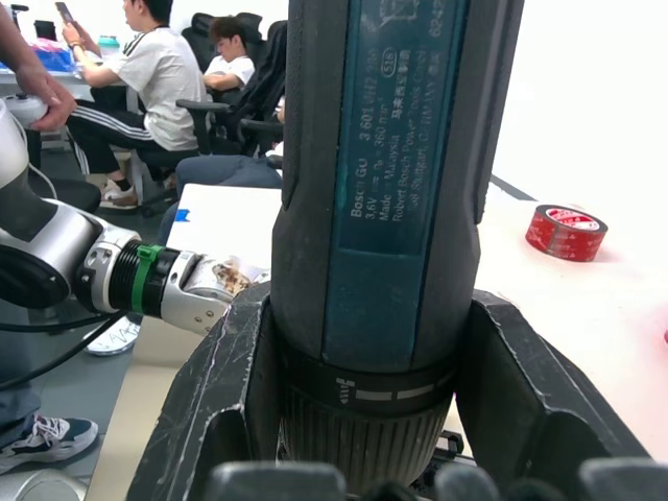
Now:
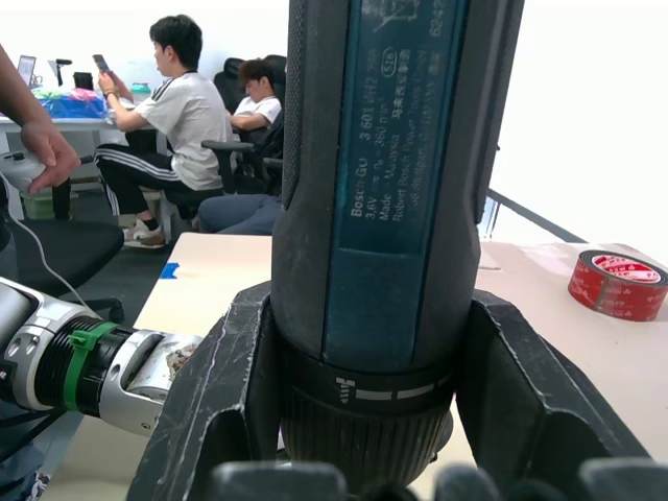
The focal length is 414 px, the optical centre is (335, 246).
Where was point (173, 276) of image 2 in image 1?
[186, 219]
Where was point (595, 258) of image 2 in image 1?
[549, 211]
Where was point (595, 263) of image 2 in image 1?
[549, 215]
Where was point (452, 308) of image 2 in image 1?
on the gripper
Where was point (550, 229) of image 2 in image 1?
[512, 191]
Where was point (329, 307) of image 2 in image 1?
on the gripper
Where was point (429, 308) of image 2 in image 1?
on the gripper
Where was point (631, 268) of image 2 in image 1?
[577, 220]
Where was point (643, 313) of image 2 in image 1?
[584, 255]
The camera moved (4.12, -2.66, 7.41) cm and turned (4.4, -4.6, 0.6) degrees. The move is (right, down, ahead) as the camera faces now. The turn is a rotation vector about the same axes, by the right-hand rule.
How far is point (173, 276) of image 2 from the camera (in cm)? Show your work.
Match in image 1: (186, 219)
Lens distortion: small
Corrected for the turn = (186, 219) rotated by (-4.4, 4.6, -0.6) degrees = (223, 252)
Shift in x = 223 - 173 = 50 px
Pixels from centre = 223 - 335 = -112 px
Depth = (focal length × move right - pixels from centre × move ahead) / shift = (414 × 4.12 - (-112) × 7.41) / 50 = (1705.68 - (-829.92)) / 50 = 2535.6 / 50 = 50.7 cm
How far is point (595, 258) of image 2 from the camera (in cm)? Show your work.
Match in image 1: (549, 211)
Lens distortion: small
Corrected for the turn = (549, 211) rotated by (-4.4, 4.6, -0.6) degrees = (592, 239)
Shift in y = 239 - 258 = -19 px
Pixels from centre = 239 - 246 = -7 px
Depth = (focal length × move down - pixels from centre × move ahead) / shift = (414 × (-2.66) - (-7) × 7.41) / (-19) = (-1101.24 - (-51.87)) / (-19) = -1049.37 / (-19) = 55.2 cm
